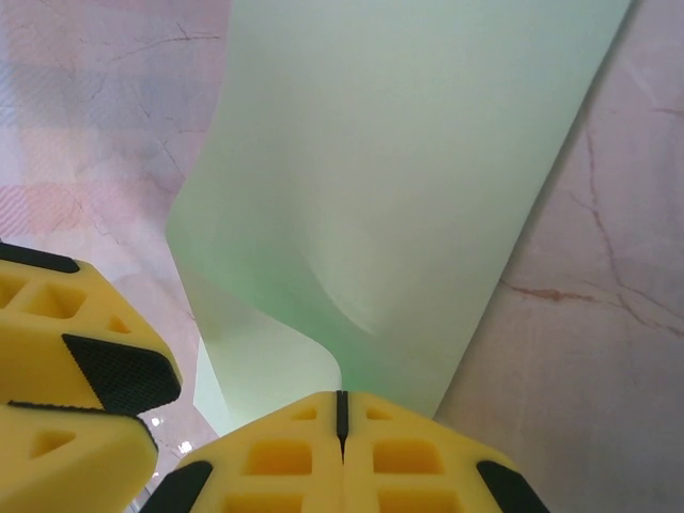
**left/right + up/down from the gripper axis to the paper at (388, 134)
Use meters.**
right 0.009 metres / up 0.057 metres

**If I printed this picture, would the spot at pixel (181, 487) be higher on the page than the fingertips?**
no

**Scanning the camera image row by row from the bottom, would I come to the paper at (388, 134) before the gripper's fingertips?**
no

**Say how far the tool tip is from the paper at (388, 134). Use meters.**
0.061 metres

